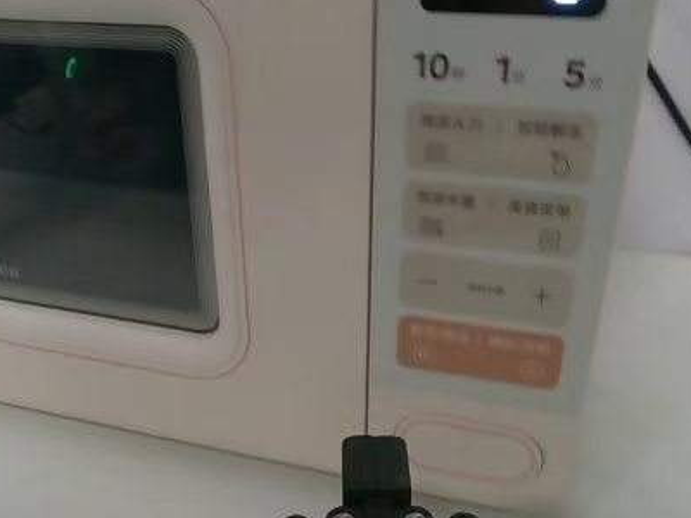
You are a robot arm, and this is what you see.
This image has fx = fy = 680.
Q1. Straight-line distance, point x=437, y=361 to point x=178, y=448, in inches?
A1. 5.8 in

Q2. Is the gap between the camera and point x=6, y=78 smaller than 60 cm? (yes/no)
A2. Yes

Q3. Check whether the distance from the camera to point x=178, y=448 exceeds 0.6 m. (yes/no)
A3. No

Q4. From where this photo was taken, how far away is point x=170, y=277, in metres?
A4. 0.280 m

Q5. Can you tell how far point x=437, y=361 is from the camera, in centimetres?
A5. 25.7 cm

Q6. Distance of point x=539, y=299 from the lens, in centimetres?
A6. 23.5 cm

